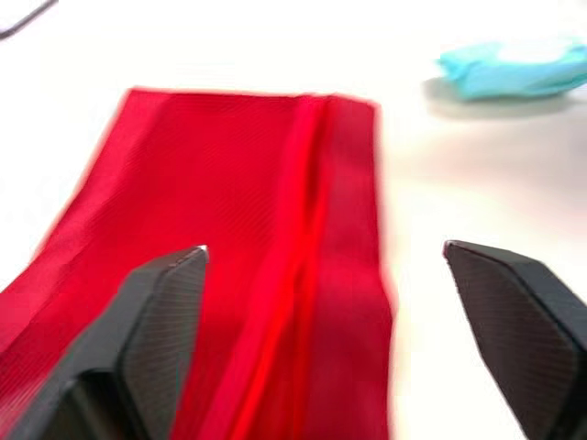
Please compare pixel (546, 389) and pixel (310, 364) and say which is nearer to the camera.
pixel (546, 389)

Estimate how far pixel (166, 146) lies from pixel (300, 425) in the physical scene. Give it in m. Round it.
0.17

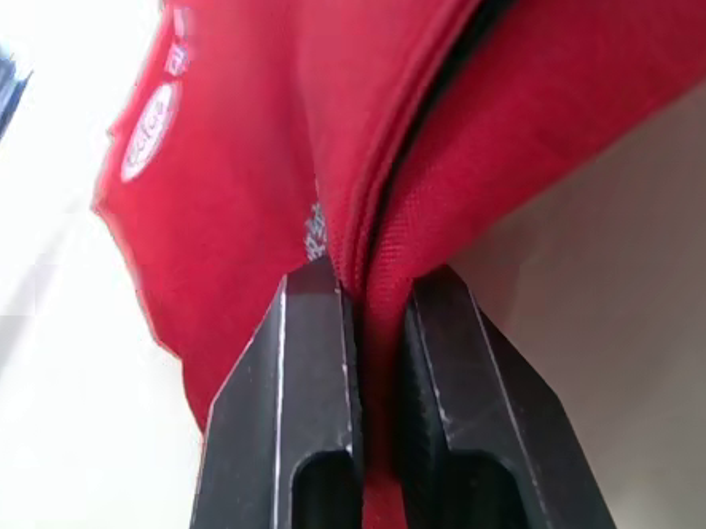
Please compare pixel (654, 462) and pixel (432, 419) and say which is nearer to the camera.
pixel (432, 419)

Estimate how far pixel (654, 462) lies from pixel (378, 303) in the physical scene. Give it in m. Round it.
0.05

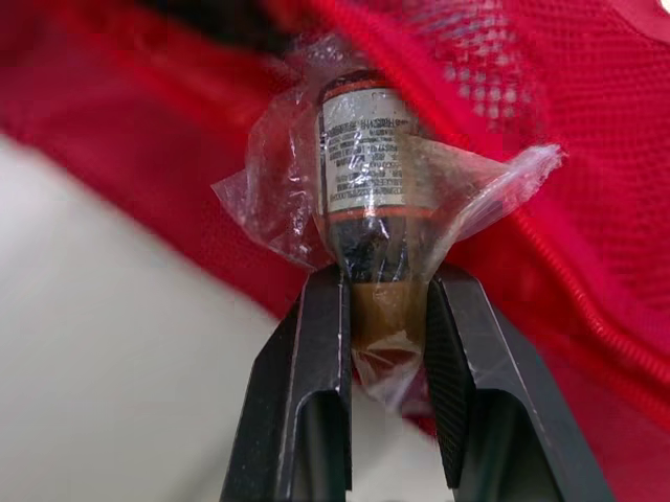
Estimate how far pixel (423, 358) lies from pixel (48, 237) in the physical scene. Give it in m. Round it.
0.10

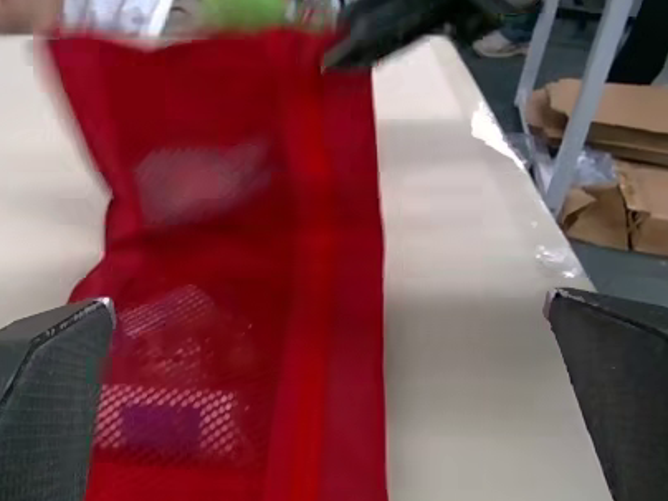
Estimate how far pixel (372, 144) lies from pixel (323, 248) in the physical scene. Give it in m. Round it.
0.07

